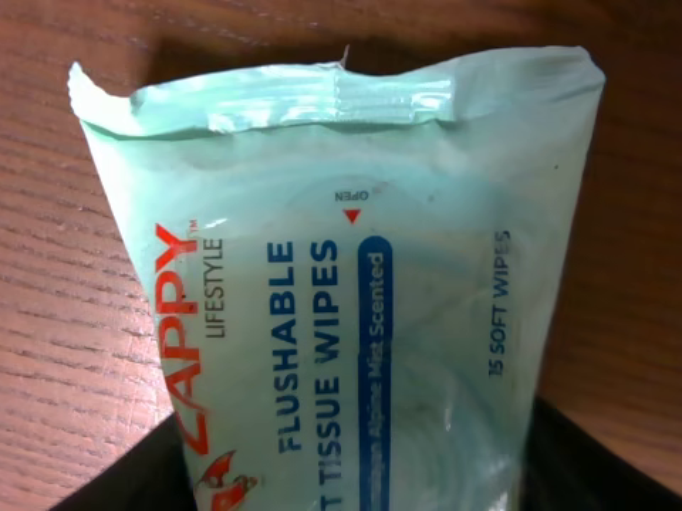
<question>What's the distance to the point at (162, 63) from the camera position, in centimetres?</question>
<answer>8.4 centimetres.</answer>
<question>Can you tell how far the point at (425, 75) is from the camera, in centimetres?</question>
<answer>6.6 centimetres, roughly.</answer>
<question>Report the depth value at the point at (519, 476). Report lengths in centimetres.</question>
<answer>7.4 centimetres or so.</answer>
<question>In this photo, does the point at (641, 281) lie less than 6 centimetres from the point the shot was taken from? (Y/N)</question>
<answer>N</answer>
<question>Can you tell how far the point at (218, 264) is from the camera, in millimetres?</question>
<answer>About 67 millimetres from the camera.</answer>
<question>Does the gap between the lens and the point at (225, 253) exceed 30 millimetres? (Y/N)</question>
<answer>Y</answer>
